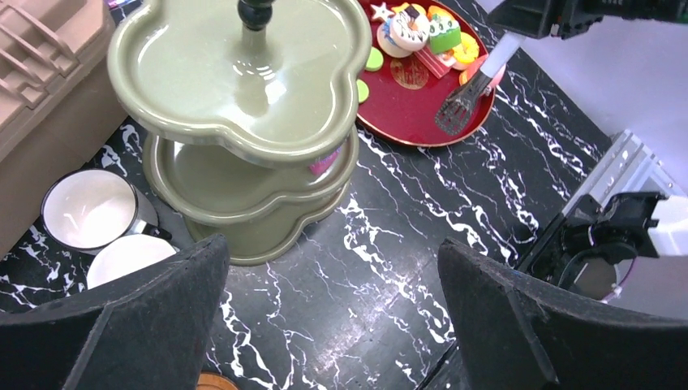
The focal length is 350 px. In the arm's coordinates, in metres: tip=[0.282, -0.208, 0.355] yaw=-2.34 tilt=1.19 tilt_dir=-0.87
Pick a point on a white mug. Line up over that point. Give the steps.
White mug: pixel (137, 251)
Spot straight below the gripper: (274, 284)
Gap right in the picture ≈ -0.142 m
Gap up in the picture ≈ 0.024 m
Picture right, in the arm's axes = (cos(yaw), sin(yaw)) = (cos(-2.34), sin(-2.34)) = (-0.696, -0.718)
Picture up, in the arm's axes = (-sin(yaw), cos(yaw)) = (0.718, -0.696)
Move = gap right × picture right + gap up × picture up = -0.142 × (-0.696, -0.718) + 0.024 × (0.718, -0.696) = (0.116, 0.085) m
Goal = tip + move = (0.282, -0.208) + (0.116, 0.085) = (0.398, -0.123) m
Distance to move = √(0.116² + 0.085²) = 0.144 m
Lined up already (within 0.02 m)? 0.144 ≥ 0.02, so no
